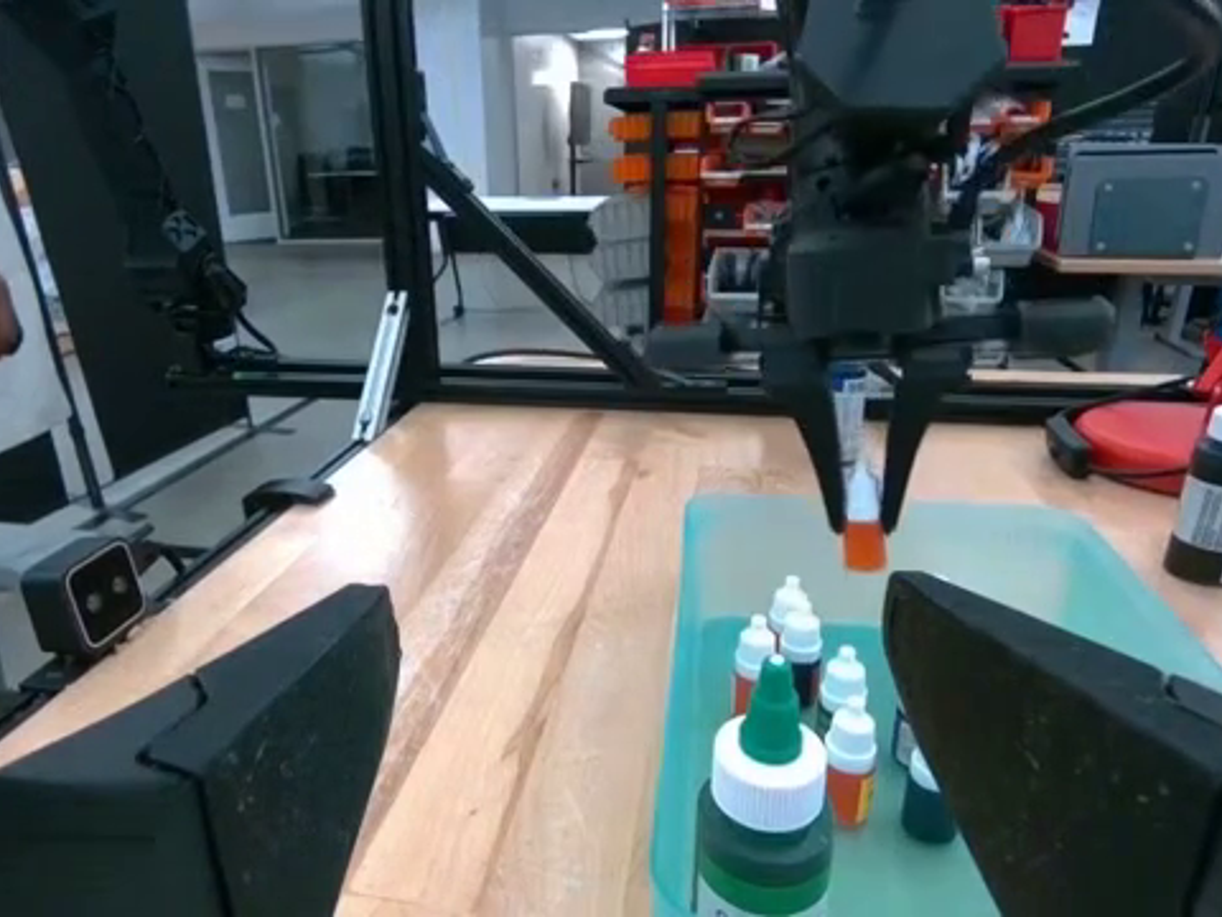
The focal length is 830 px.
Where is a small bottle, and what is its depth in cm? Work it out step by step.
Pixel: (854, 750)
Endpoints: (851, 699), (851, 826)
Size in pixels = 826 - 699 = 127 px
Real size ≈ 4.5 cm
Distance from the camera = focal length × real size / size in pixels = 830 × 4.5 / 127 = 29.4 cm
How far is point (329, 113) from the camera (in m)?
4.295
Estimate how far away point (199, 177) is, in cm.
272.9
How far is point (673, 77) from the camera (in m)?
2.224
